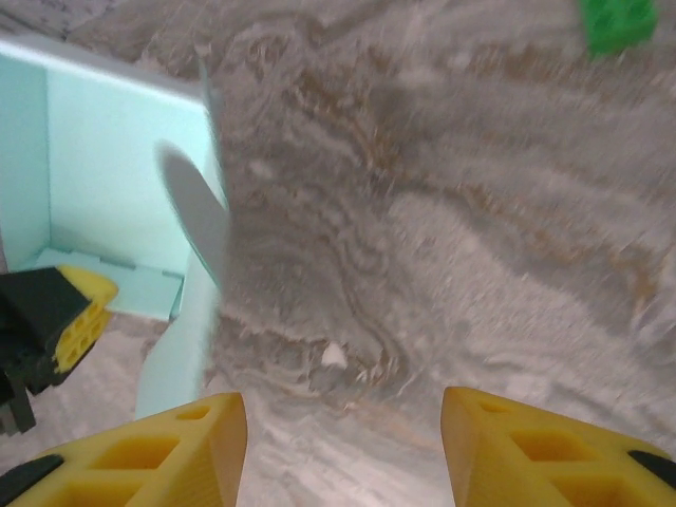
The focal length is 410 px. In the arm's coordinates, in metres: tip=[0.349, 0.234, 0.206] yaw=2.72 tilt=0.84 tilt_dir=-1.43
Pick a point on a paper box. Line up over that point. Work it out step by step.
Paper box: at (106, 190)
Where the gripper would land: (503, 371)
Error right in the picture ≈ -0.208 m
Error up in the picture ≈ 0.118 m
Picture right, in the arm's axes = (cos(yaw), sin(yaw)) = (cos(2.72), sin(2.72)) = (-0.912, 0.409)
Picture up, in the arm's axes = (-sin(yaw), cos(yaw)) = (-0.409, -0.912)
Move = error right × picture right + error up × picture up = -0.208 × (-0.912, 0.409) + 0.118 × (-0.409, -0.912) = (0.141, -0.193) m
Goal = tip + move = (0.349, 0.234) + (0.141, -0.193) = (0.490, 0.041) m
Distance to move = √(0.141² + (-0.193)²) = 0.239 m
Lined up before the move (within 0.02 m)? 0.239 ≥ 0.02, so no
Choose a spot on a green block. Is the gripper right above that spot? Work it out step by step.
Green block: at (618, 23)
Where the gripper would land: (503, 371)
Error right in the picture ≈ 0.088 m
Error up in the picture ≈ 0.191 m
Picture right, in the arm's axes = (cos(yaw), sin(yaw)) = (cos(2.72), sin(2.72)) = (-0.912, 0.409)
Picture up, in the arm's axes = (-sin(yaw), cos(yaw)) = (-0.409, -0.912)
Move = error right × picture right + error up × picture up = 0.088 × (-0.912, 0.409) + 0.191 × (-0.409, -0.912) = (-0.158, -0.138) m
Goal = tip + move = (0.349, 0.234) + (-0.158, -0.138) = (0.191, 0.096) m
Distance to move = √((-0.158)² + (-0.138)²) = 0.210 m
Lined up (within 0.02 m)? 0.210 ≥ 0.02, so no
